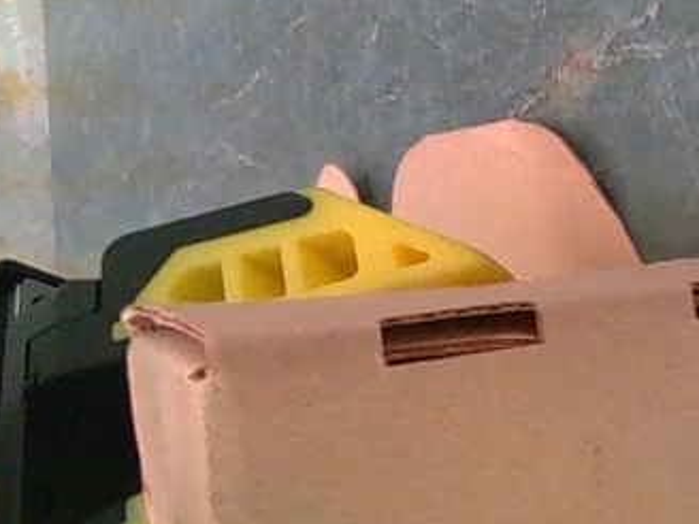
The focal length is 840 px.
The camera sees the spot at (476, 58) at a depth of 7.8in.
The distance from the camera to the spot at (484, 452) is 3.5in.
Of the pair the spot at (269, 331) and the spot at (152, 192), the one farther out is the spot at (152, 192).
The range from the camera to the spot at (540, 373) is 3.6in.
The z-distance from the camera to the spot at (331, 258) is 5.9in.
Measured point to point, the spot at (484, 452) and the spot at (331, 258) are 2.6in apart.
